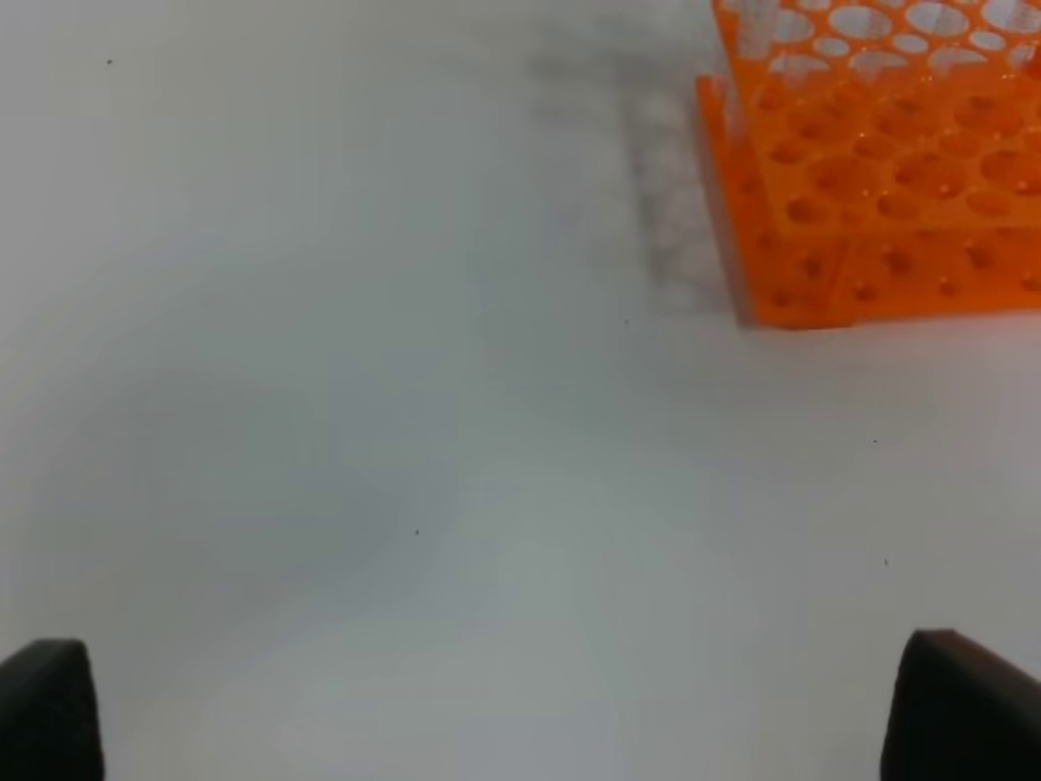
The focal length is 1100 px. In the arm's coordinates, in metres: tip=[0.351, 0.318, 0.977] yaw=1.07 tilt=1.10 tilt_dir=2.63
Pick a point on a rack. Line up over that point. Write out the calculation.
Rack: at (878, 182)
Where the gripper would land: below the picture
Error right in the picture ≈ 0.170 m
Error up in the picture ≈ 0.313 m
Picture right, in the arm's axes = (cos(yaw), sin(yaw)) = (cos(1.07), sin(1.07)) = (0.480, 0.877)
Picture up, in the arm's axes = (-sin(yaw), cos(yaw)) = (-0.877, 0.480)
Move = error right × picture right + error up × picture up = 0.170 × (0.480, 0.877) + 0.313 × (-0.877, 0.480) = (-0.193, 0.299) m
Goal = tip + move = (0.351, 0.318) + (-0.193, 0.299) = (0.158, 0.617) m
Distance to move = √((-0.193)² + 0.299²) = 0.356 m
Already lined up (within 0.02 m)? 0.356 ≥ 0.02, so no
